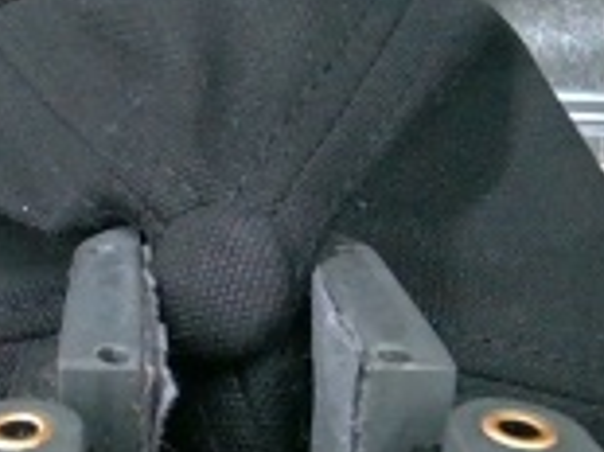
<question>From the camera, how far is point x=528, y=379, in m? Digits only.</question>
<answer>0.118</answer>
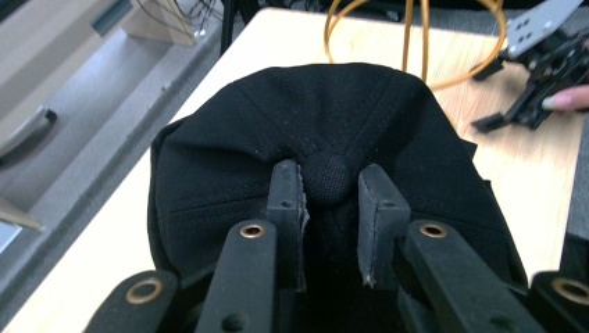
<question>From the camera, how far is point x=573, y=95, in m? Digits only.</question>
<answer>0.329</answer>
